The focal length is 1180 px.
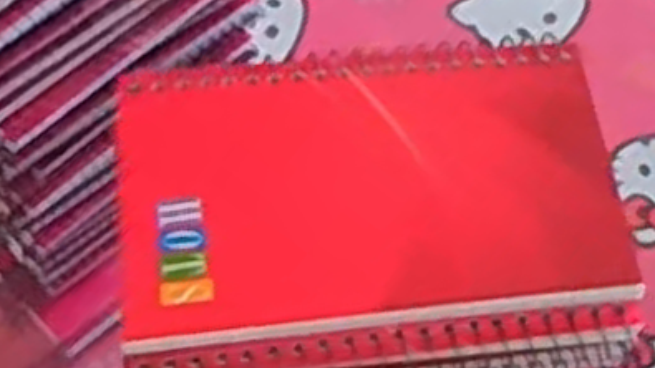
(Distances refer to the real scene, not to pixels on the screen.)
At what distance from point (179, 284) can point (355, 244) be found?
4.5cm

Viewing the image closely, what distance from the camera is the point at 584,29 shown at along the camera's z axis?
0.694 meters

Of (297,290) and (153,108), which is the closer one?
(297,290)

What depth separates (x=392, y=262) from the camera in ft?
0.979

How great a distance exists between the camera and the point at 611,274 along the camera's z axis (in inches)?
11.77

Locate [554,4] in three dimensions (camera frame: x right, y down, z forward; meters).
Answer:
(0.137, -0.108, 0.704)

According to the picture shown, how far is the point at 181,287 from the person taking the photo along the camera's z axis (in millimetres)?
299

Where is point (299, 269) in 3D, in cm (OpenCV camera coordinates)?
(-0.7, 2.2, 30.1)

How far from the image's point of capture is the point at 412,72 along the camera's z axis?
333 millimetres

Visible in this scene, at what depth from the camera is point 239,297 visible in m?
0.299

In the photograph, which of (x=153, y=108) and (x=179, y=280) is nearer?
(x=179, y=280)

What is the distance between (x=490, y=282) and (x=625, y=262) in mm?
37

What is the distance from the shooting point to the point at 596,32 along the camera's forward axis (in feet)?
2.273

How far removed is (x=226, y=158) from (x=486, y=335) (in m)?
0.084

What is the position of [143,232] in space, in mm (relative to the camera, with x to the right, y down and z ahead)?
(-46, 12, 304)

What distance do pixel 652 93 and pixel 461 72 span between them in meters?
0.369

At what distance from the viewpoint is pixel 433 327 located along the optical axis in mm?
297

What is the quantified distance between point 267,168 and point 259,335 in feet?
0.155

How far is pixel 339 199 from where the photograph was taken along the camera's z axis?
0.309m
